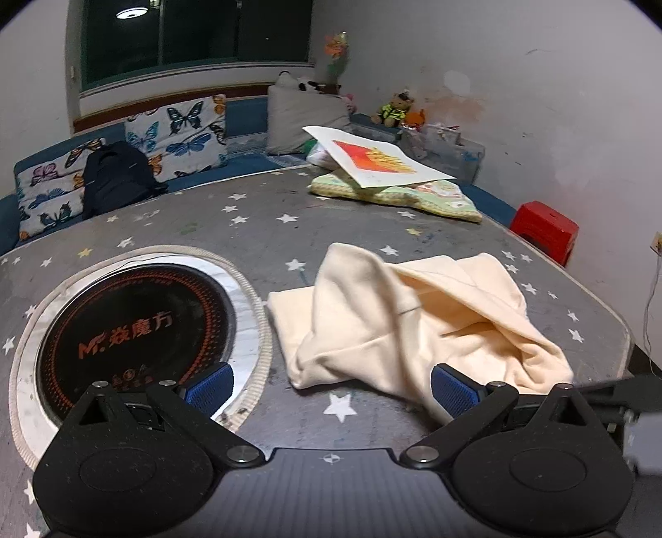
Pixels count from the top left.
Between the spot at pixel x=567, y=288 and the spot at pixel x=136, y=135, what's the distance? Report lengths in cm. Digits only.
191.7
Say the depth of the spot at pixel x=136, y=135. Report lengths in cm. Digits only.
128.2
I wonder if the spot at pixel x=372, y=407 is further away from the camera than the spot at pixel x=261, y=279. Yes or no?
no
